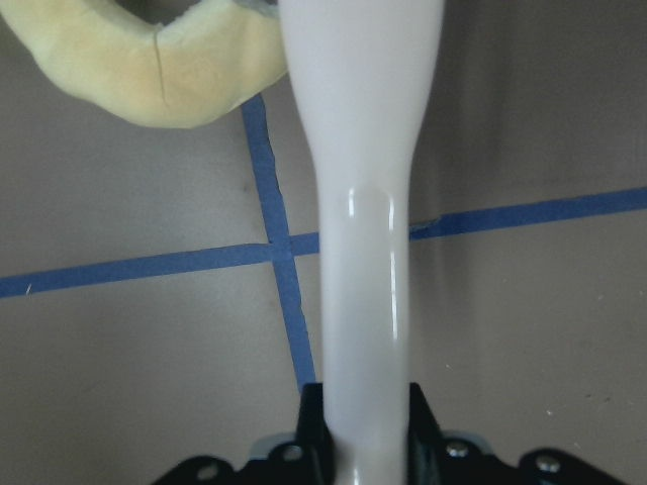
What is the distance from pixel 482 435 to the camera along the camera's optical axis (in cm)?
25.1

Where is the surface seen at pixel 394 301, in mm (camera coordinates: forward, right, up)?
(117, 18, -14)

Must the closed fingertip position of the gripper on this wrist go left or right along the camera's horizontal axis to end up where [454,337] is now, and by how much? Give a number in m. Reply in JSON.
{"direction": "right", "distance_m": 0.050}

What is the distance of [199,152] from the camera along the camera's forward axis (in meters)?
0.192

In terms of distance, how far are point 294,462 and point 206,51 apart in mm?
125

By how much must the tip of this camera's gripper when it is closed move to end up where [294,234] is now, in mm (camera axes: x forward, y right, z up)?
(46, -25, 62)

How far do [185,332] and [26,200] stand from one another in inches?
3.55

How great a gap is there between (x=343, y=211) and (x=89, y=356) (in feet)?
0.590

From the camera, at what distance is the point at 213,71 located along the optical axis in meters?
0.154

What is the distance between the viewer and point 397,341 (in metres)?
0.119

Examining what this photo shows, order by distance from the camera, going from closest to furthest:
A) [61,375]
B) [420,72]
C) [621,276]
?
[420,72]
[621,276]
[61,375]

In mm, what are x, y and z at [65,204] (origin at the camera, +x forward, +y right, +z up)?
(201, -111, 17)

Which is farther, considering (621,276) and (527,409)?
(527,409)

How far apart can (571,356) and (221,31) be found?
21.3 centimetres

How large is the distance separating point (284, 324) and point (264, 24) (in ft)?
0.432

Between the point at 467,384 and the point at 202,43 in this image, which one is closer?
the point at 202,43

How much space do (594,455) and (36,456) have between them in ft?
1.012

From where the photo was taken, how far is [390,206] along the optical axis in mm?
115

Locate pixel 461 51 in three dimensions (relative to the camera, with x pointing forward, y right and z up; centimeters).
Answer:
(17.6, 5.1, 7.3)

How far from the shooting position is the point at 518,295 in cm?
21.7

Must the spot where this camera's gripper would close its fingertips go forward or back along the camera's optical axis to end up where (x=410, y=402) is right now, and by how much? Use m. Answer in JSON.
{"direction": "back", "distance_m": 0.019}

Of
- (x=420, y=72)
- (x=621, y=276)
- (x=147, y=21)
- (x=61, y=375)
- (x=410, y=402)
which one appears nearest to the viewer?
(x=420, y=72)

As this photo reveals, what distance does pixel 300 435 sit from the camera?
12.3 cm

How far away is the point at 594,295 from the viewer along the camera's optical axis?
8.55 inches

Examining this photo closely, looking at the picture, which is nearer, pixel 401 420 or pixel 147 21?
pixel 401 420

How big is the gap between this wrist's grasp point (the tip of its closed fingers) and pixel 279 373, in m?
0.083

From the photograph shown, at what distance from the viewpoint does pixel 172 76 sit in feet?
0.505
